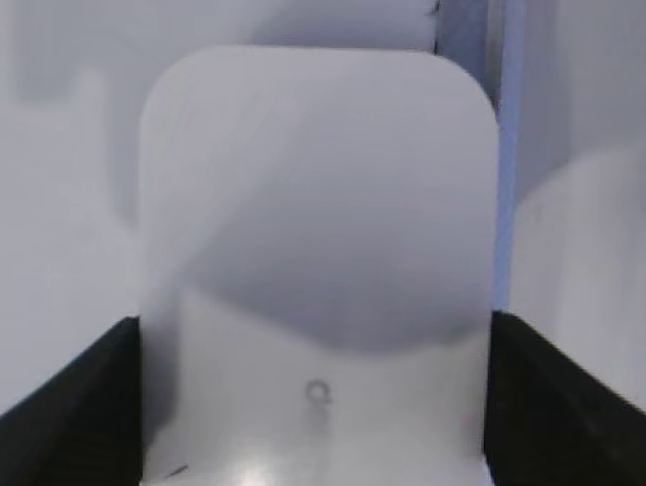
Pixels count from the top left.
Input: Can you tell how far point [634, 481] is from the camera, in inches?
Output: roughly 2.7 in
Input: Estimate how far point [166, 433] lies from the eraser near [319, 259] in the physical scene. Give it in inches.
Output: roughly 1.6 in
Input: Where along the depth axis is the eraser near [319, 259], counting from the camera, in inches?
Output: roughly 4.2 in
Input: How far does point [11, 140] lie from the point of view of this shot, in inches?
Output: roughly 5.4 in
